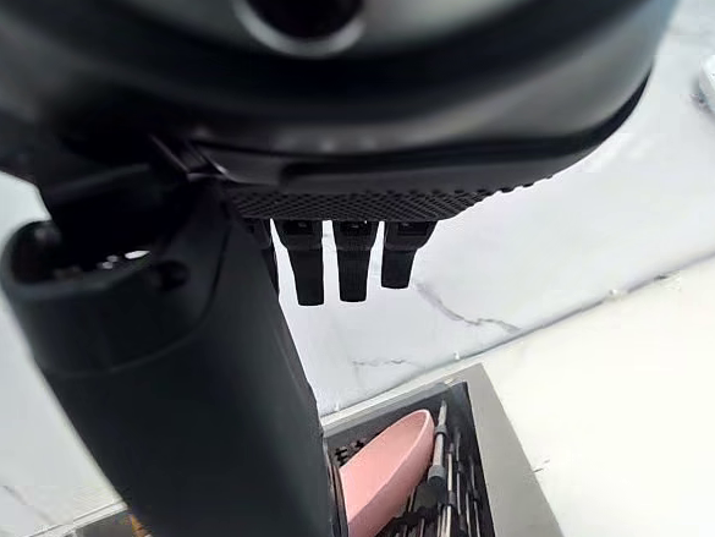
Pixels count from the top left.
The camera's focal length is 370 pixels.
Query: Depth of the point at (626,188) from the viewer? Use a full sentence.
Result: The camera sees the point at (626,188) at a depth of 0.503 metres.
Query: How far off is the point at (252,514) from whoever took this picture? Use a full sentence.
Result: Looking through the camera, the point at (252,514) is about 0.064 metres away.
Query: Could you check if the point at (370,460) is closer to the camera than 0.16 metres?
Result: no
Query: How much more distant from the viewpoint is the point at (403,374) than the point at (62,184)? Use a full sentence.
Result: With the point at (62,184) set to zero depth, the point at (403,374) sits at 0.515 metres.
